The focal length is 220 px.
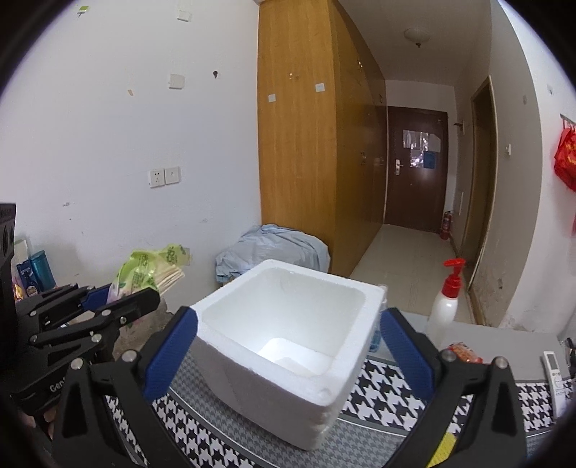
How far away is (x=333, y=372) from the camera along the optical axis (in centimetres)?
14.8

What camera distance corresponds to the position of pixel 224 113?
3.787 feet

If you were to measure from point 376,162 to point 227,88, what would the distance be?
197.3 centimetres

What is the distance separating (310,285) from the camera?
294 millimetres

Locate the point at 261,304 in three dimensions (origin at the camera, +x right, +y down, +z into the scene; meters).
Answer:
(-0.039, 0.086, 0.313)

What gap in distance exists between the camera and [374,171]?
2345 millimetres

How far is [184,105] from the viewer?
90.7 centimetres

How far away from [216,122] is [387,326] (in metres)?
1.374

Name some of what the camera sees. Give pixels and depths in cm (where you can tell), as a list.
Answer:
- red packet [464, 351]
- remote [554, 374]
- houndstooth cloth [388, 406]: 23.3 cm
- white folded cloth [169, 278]: 16.4 cm
- pump bottle [445, 306]: 23.7 cm

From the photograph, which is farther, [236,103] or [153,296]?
[236,103]

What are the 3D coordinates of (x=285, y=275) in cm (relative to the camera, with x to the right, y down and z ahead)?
(-0.4, 4.4, 31.3)

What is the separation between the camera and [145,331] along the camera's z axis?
0.951 m

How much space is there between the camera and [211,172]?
1192 millimetres

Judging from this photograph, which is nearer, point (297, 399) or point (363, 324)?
point (297, 399)

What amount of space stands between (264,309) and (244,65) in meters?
1.601

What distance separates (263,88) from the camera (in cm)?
128.8

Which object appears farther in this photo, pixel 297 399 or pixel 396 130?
pixel 396 130

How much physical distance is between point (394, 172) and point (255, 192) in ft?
8.871
